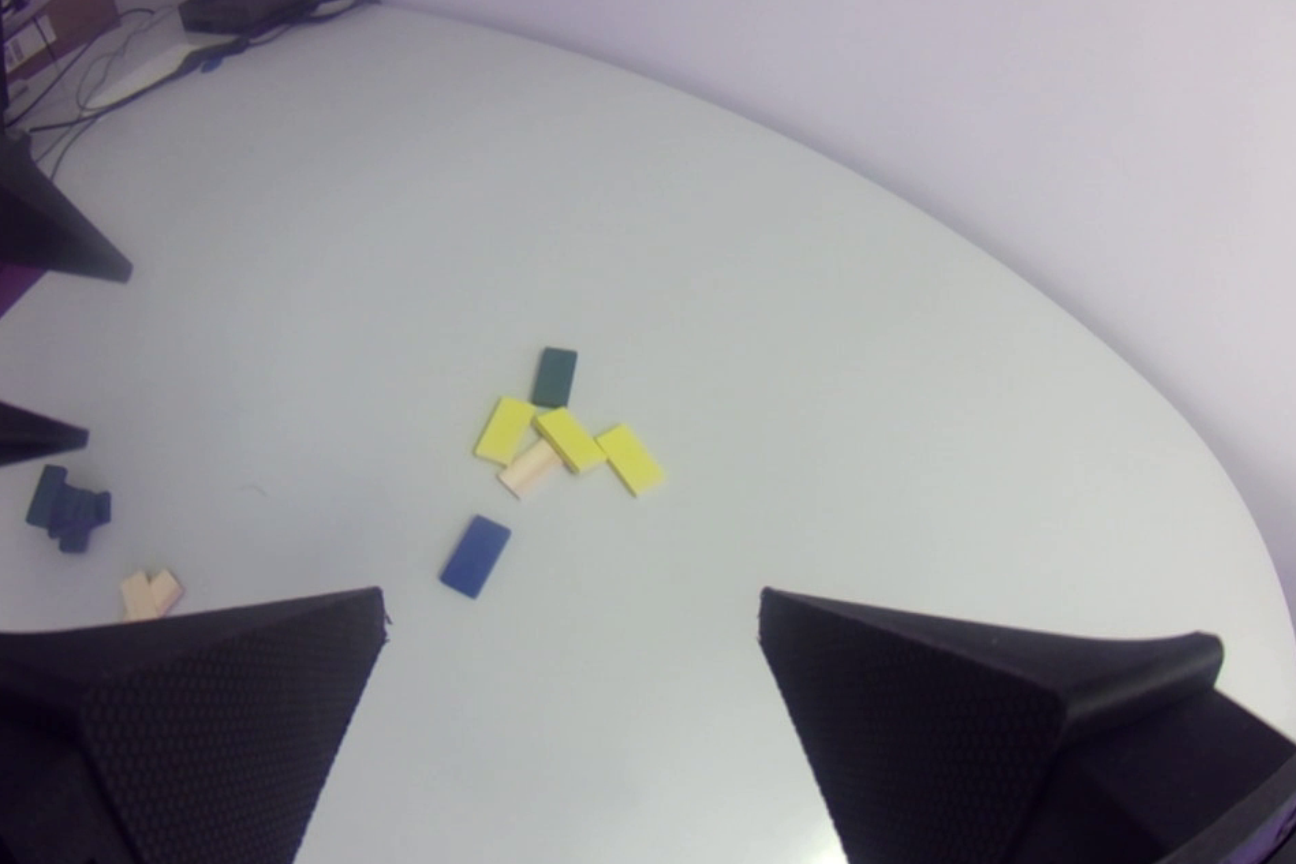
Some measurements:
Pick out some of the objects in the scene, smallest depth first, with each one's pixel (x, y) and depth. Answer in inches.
beige wooden block: [139, 603]; 11.1 in
blue block: [67, 500]; 11.4 in
beige wooden block: [165, 590]; 11.4 in
blue block: [484, 541]; 12.7 in
beige wooden block: [530, 467]; 13.6 in
yellow block: [638, 471]; 13.7 in
yellow block: [574, 444]; 13.8 in
yellow block: [499, 442]; 13.9 in
dark green block: [556, 369]; 14.9 in

